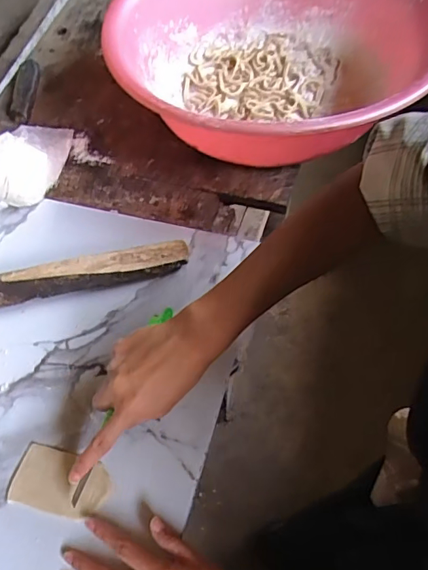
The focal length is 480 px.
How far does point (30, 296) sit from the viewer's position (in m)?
0.505

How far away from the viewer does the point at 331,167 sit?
645 millimetres

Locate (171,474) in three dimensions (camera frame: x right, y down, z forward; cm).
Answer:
(-3.9, 17.5, 42.4)

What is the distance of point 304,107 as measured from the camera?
2.265 feet

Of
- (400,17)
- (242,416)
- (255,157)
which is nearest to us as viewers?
(255,157)

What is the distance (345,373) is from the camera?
4.679 ft

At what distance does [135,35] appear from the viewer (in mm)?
668

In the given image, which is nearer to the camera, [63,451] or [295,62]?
[63,451]

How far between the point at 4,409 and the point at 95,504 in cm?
13.7

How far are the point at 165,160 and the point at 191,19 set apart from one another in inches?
9.77

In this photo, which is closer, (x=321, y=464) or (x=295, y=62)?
(x=295, y=62)

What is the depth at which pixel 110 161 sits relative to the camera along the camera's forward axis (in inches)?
25.66

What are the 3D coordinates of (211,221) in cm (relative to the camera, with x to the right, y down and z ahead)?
(-0.5, -7.9, 61.5)

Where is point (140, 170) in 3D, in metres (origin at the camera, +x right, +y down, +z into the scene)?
(-0.100, -0.150, 0.645)

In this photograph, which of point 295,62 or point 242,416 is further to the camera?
point 242,416

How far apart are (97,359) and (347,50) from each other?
1.871ft

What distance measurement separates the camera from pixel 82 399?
0.463m

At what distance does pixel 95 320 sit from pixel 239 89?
40.5 cm

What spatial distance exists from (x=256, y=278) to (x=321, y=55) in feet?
1.650

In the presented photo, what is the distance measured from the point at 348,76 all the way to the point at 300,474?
97.9 cm

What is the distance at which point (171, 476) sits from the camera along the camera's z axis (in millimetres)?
423

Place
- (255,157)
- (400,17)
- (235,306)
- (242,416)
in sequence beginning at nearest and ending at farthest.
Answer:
(235,306) → (255,157) → (400,17) → (242,416)

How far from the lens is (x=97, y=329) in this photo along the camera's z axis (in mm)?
505
